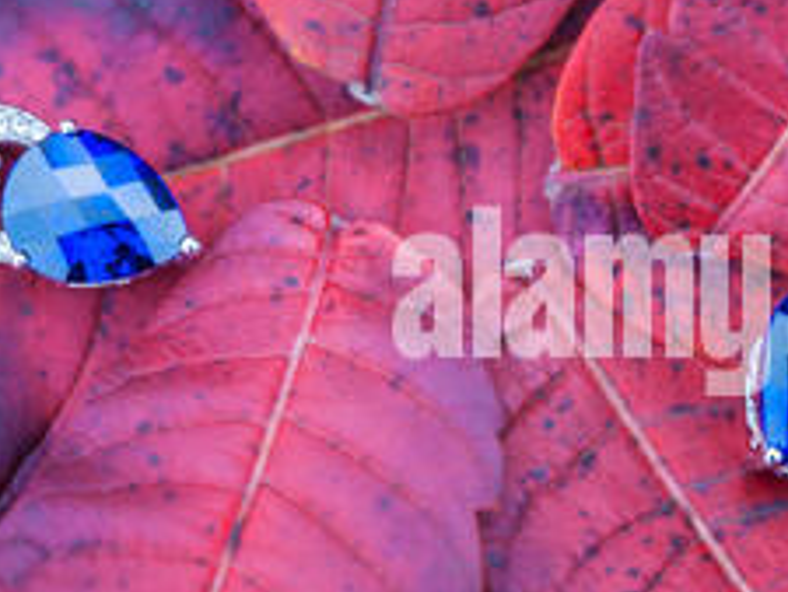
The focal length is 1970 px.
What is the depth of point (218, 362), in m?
0.107
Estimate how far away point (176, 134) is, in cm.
11.6
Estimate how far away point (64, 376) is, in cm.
11.6
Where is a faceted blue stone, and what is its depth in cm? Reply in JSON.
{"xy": [89, 211], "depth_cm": 10.9}
